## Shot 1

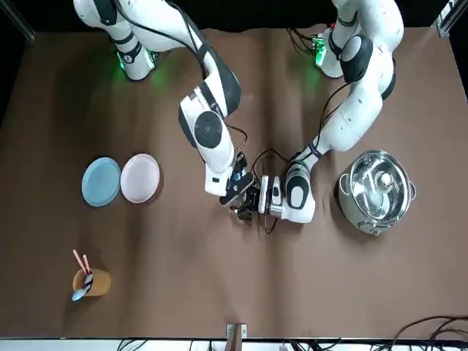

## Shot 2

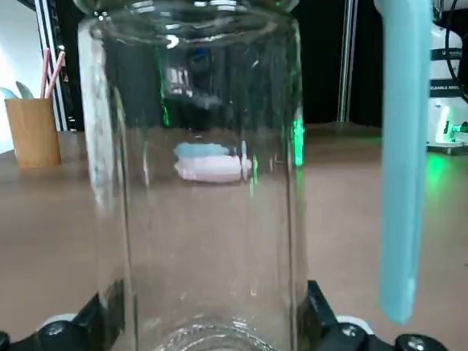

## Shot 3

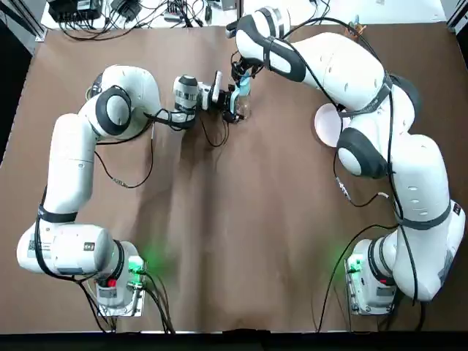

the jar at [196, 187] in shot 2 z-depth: 104 millimetres
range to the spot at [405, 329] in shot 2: 175 millimetres
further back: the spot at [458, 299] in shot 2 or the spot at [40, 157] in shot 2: The spot at [40, 157] in shot 2
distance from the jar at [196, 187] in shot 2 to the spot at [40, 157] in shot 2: 611 millimetres
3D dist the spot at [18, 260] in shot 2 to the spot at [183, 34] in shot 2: 264 millimetres
